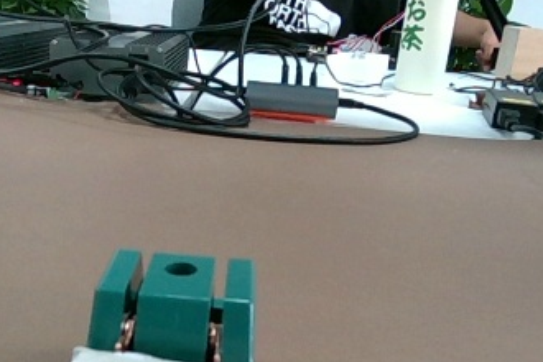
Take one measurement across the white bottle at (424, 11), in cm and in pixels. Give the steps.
Physical size ≈ 6.9 cm
Edge pixels: (406, 8), (454, 17)
Size in the image = sqrt((454 - 406)^2 + (17 - 8)^2) = 49 px
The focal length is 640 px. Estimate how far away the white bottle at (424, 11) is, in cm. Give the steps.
Depth = focal length * physical size / size in the image = 640 * 6.9 / 49 = 90.1 cm
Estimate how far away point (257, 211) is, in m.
0.372
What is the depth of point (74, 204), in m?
0.361
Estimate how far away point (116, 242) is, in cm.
31.5
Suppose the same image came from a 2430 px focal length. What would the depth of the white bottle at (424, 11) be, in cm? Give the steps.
Depth = focal length * physical size / size in the image = 2430 * 6.9 / 49 = 342.2 cm
